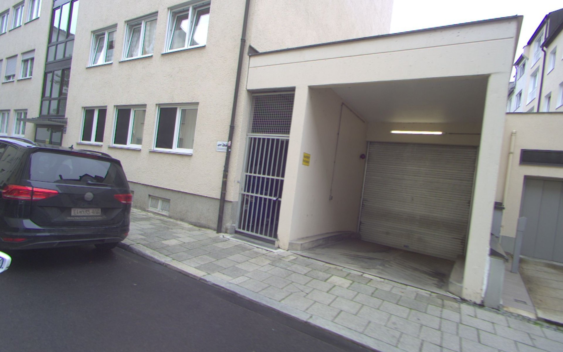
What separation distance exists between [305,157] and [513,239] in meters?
6.56

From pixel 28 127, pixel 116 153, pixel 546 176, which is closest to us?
pixel 546 176

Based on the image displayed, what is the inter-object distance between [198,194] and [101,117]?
5.82 meters

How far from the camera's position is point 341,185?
814cm

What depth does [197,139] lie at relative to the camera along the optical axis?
7538mm

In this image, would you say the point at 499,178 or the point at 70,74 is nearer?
the point at 499,178

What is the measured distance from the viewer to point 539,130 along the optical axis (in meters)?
7.94

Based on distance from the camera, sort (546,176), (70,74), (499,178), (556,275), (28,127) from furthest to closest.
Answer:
(28,127), (70,74), (546,176), (556,275), (499,178)

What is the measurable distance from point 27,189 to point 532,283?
8.13 metres

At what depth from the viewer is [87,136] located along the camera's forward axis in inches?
423

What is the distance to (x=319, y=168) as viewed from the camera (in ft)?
22.2

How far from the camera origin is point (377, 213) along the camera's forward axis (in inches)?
379

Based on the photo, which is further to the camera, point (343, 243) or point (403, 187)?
point (403, 187)

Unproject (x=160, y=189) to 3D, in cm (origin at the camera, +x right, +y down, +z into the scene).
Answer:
(-347, 16, 820)

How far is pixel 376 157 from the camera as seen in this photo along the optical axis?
9749 millimetres

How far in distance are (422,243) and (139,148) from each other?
9.17 metres

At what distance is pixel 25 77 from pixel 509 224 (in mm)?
21573

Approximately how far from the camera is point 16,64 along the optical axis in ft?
48.3

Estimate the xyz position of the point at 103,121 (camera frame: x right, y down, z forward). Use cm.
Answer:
(-632, -214, 1023)

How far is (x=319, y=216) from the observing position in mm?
7060

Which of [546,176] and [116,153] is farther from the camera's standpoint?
[116,153]

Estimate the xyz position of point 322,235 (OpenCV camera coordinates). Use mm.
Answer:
(981, 1229, 7129)

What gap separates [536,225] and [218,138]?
9.01 meters
